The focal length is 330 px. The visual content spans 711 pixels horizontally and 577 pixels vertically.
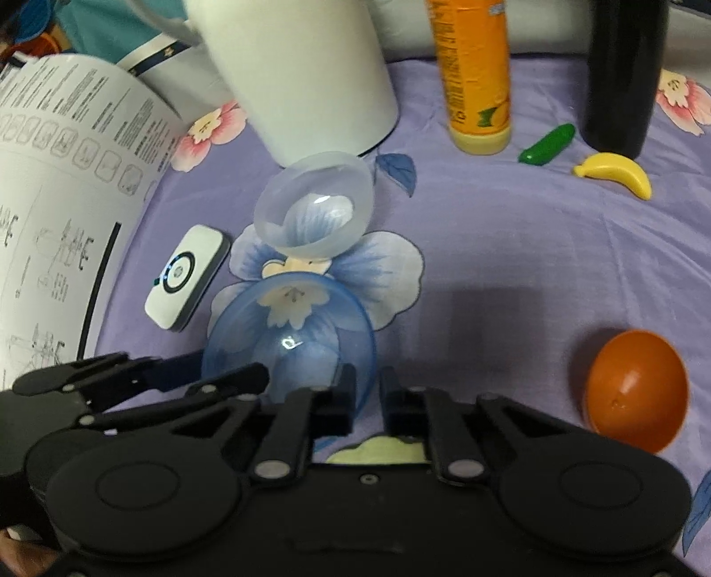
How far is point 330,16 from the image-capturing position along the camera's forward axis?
175mm

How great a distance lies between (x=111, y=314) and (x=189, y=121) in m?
0.338

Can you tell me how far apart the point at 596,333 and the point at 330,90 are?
0.849 ft

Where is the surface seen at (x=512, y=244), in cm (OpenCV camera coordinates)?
(9.6, -3.3, 20.3)

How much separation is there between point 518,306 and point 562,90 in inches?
10.29

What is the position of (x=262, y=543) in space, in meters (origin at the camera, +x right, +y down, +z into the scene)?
(-0.016, 0.037, 0.037)

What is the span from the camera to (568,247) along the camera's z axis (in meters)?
0.190

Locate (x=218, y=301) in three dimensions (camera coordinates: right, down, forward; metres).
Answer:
(-0.125, 0.006, 0.258)

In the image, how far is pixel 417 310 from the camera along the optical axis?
20.5cm

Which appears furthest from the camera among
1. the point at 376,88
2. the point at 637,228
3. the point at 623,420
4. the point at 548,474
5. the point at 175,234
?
the point at 175,234

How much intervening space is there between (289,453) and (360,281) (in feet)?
0.562

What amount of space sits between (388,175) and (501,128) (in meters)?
0.102

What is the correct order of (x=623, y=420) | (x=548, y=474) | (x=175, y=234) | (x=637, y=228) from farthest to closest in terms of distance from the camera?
(x=175, y=234)
(x=637, y=228)
(x=623, y=420)
(x=548, y=474)

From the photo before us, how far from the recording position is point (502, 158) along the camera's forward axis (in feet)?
0.775

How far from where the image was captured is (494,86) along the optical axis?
0.186 meters

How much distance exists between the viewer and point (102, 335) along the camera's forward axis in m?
0.280

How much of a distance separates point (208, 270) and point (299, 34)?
20.6cm

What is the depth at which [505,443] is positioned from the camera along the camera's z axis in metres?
0.064

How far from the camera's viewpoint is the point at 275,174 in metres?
0.310

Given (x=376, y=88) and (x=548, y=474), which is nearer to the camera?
(x=548, y=474)

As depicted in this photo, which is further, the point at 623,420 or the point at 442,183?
the point at 442,183

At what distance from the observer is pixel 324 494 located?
0.165 feet

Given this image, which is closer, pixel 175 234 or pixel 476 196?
pixel 476 196
